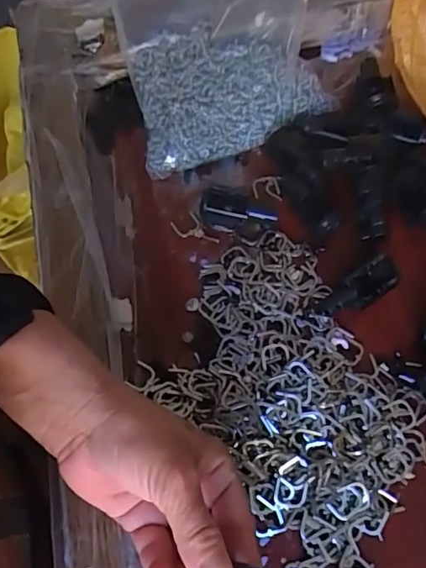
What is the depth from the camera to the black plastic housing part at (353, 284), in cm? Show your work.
Edge pixels: (317, 314), (393, 262)
Actual size across the line of sight ≈ 6.0 cm
Size in pixels = √((393 - 317)² + (314 - 262)²) = 92 px
Focal length ≈ 490 px
Distance = focal length × actual size / size in pixels = 490 × 6.0 / 92 = 32.0 cm
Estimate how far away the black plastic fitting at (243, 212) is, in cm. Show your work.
Edge pixels: (200, 204), (277, 220)
Actual size across the line of sight ≈ 5.6 cm
Size in pixels = √((277 - 200)² + (220 - 204)²) = 79 px
Distance = focal length × actual size / size in pixels = 490 × 5.6 / 79 = 34.7 cm
